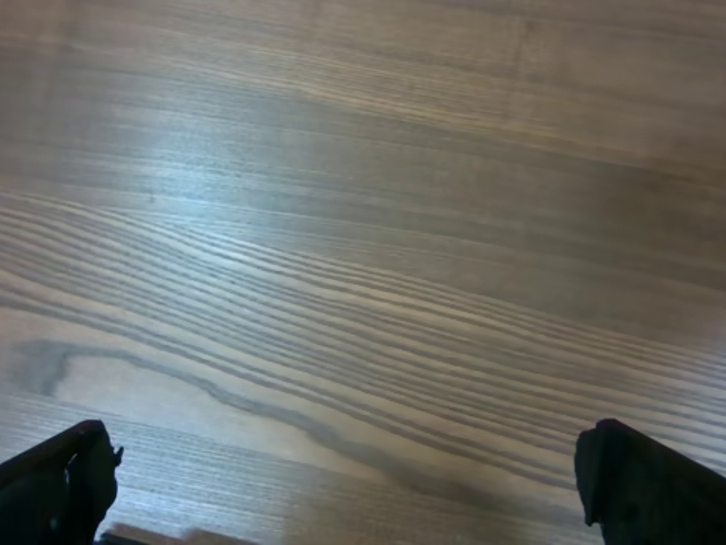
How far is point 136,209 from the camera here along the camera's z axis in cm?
38.7

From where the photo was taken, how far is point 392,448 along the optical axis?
0.358 meters

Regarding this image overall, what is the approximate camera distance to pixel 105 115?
1.306 feet

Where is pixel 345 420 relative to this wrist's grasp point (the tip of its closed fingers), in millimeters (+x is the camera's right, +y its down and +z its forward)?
(-10, 75, 267)

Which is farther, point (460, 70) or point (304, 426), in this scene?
point (460, 70)

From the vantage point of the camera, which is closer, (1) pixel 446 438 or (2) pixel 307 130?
(1) pixel 446 438

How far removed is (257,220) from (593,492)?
12.77 inches

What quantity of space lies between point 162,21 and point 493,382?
395mm

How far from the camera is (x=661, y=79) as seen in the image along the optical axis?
15.04 inches

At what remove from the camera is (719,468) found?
34.6 cm

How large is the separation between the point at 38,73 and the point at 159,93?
0.359ft

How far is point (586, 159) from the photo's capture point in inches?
14.83

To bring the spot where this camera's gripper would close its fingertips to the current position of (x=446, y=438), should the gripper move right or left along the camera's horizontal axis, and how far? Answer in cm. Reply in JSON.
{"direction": "right", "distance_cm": 6.4}

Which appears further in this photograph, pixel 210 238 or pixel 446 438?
pixel 210 238

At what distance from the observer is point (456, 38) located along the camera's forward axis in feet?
1.291

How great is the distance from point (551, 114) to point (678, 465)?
358 millimetres

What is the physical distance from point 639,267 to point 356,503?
10.66 inches

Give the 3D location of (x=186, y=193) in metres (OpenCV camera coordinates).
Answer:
(-0.140, -0.063, 0.387)

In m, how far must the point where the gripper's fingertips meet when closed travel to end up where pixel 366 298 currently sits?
0.277

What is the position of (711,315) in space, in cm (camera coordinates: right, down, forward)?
(25.4, 3.1, 35.9)

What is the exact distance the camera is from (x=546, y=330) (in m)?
0.363

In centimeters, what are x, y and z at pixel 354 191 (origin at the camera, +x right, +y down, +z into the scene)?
(-0.7, -6.3, 38.1)

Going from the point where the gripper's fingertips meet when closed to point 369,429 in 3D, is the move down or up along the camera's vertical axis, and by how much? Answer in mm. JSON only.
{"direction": "down", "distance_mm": 81}

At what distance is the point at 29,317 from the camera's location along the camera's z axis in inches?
14.98

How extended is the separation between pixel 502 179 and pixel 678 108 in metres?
0.146
